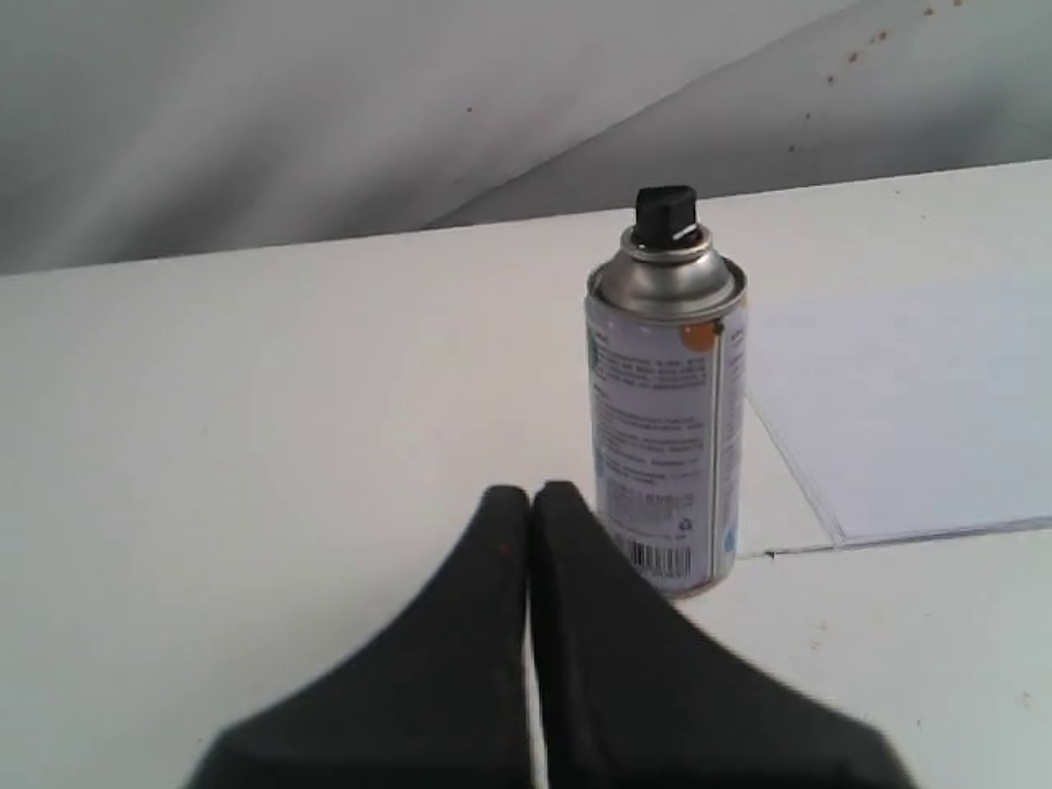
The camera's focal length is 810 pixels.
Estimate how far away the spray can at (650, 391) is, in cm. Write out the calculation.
Physical span: about 5.6 cm
Opposite edges: (590, 391), (743, 391)
Apparent span = 743 - 590 = 153 px
Distance from the camera = focal length * physical span / apparent span = 810 * 5.6 / 153 = 29.6 cm
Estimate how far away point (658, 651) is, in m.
0.074
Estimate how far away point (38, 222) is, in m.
0.744
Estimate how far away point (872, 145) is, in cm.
76.0
